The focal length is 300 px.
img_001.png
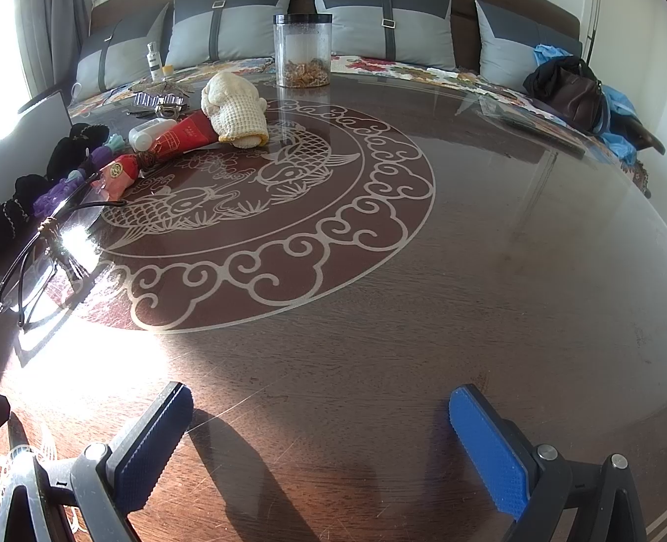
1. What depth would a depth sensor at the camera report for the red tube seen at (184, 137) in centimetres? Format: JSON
{"estimate_cm": 22.5}
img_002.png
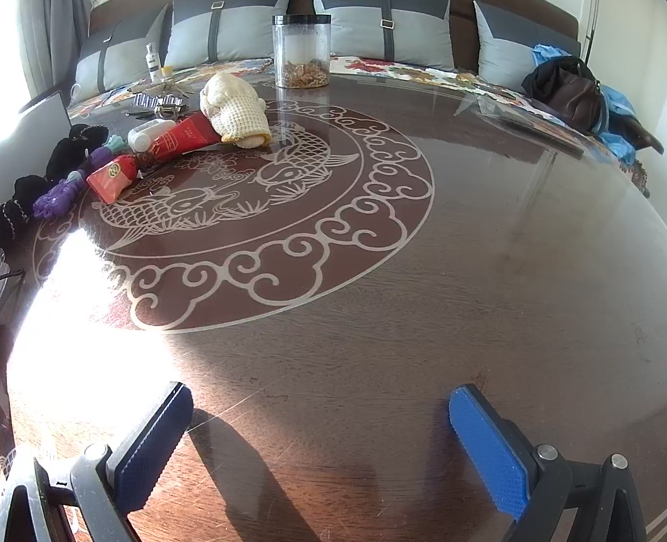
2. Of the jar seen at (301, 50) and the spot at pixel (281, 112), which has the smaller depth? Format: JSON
{"estimate": "spot at pixel (281, 112)"}
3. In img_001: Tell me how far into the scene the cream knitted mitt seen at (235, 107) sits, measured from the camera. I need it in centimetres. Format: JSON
{"estimate_cm": 22.7}
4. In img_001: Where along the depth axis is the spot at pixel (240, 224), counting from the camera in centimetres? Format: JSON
{"estimate_cm": 17.5}
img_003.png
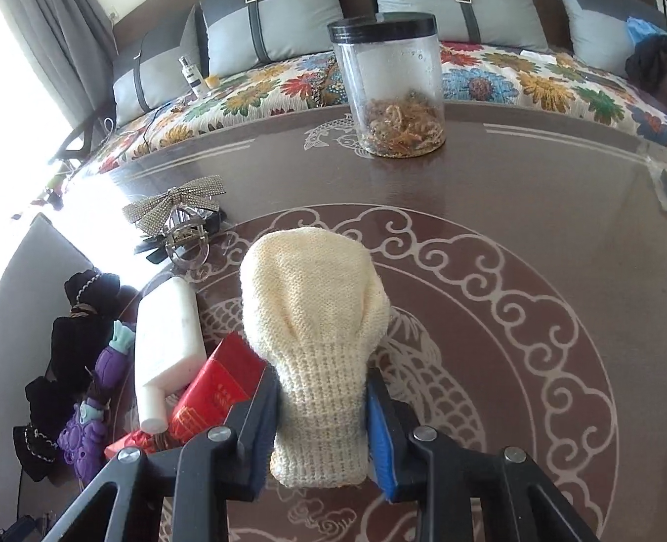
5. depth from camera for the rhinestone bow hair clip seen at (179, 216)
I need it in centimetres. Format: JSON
{"estimate_cm": 20.2}
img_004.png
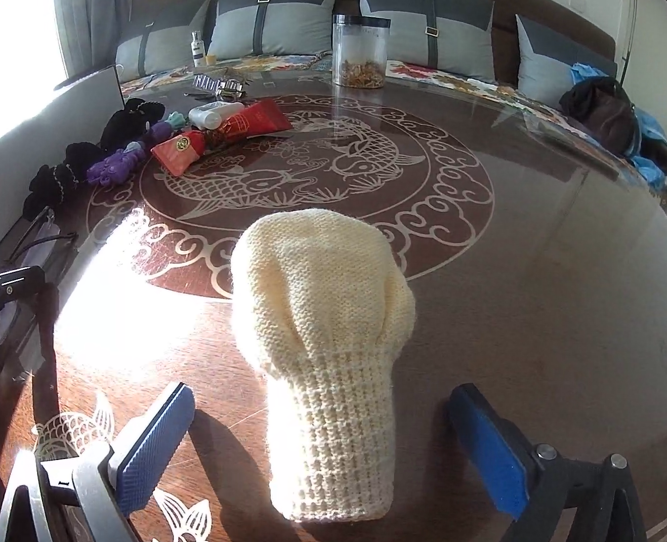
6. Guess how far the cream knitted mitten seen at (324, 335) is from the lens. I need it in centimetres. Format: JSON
{"estimate_cm": 8.3}
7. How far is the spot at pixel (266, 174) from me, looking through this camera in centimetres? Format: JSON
{"estimate_cm": 21.4}
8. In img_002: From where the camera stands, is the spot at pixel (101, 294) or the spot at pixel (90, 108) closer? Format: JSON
{"estimate": "spot at pixel (101, 294)"}
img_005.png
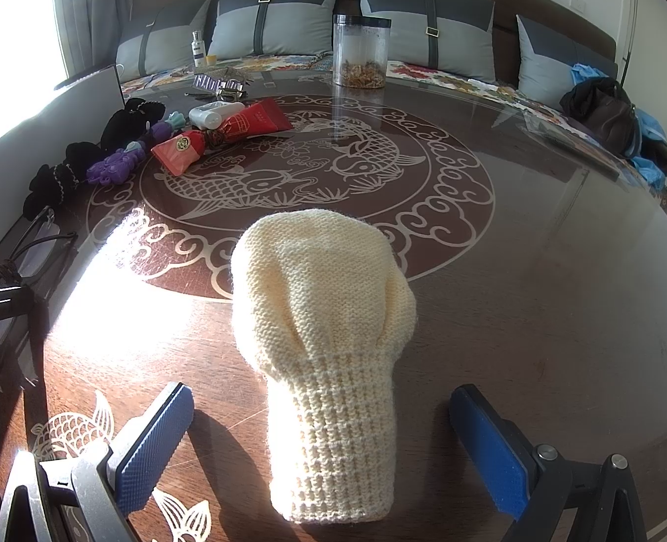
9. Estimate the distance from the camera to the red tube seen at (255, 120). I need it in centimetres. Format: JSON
{"estimate_cm": 24.4}
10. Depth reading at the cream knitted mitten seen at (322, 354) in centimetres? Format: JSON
{"estimate_cm": 8.2}
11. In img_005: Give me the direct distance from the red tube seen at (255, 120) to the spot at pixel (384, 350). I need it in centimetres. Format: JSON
{"estimate_cm": 23.9}
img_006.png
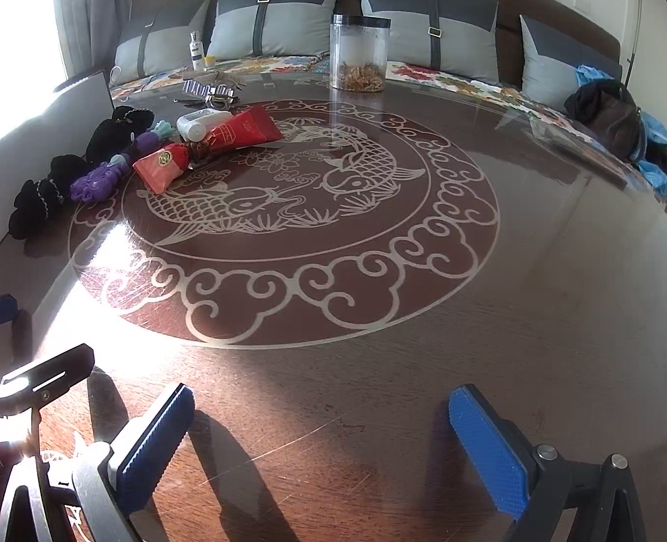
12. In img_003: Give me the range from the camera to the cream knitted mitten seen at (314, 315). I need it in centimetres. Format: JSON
{"estimate_cm": 10.8}
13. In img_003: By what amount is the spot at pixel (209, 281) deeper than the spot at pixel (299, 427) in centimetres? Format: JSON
{"estimate_cm": 10.9}
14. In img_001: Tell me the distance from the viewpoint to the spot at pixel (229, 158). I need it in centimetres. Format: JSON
{"estimate_cm": 23.1}
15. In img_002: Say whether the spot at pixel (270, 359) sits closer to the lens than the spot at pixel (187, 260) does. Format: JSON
{"estimate": true}
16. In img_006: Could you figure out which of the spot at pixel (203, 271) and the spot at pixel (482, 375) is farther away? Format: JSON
{"estimate": "spot at pixel (203, 271)"}
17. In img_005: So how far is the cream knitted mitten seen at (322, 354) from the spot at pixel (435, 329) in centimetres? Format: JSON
{"estimate_cm": 7.1}
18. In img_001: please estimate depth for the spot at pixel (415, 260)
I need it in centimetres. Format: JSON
{"estimate_cm": 16.0}
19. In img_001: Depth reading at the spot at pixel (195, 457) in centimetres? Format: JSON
{"estimate_cm": 9.0}
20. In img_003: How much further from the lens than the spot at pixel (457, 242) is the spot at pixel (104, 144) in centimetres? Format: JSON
{"estimate_cm": 85.7}
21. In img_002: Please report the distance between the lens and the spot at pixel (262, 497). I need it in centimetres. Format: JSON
{"estimate_cm": 8.3}
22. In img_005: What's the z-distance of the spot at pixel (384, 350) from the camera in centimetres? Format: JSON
{"estimate_cm": 8.7}
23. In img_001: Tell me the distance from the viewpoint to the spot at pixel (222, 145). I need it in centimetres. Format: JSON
{"estimate_cm": 24.9}
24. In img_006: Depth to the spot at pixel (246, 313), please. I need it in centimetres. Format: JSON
{"estimate_cm": 13.5}
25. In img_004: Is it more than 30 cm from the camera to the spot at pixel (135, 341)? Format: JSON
{"estimate": false}
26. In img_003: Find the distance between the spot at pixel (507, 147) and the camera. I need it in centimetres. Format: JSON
{"estimate_cm": 22.4}
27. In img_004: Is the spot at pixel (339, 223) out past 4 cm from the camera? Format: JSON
{"estimate": true}
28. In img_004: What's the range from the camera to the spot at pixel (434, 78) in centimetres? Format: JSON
{"estimate_cm": 79.8}
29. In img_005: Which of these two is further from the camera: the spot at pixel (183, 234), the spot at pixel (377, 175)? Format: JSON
{"estimate": "spot at pixel (377, 175)"}
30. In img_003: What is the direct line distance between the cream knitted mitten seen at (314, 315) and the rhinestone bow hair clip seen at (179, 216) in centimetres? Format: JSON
{"estimate_cm": 15.3}
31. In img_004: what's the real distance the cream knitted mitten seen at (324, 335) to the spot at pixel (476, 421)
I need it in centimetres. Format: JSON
{"estimate_cm": 5.9}
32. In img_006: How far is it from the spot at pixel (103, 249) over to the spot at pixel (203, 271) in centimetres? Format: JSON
{"estimate_cm": 8.9}
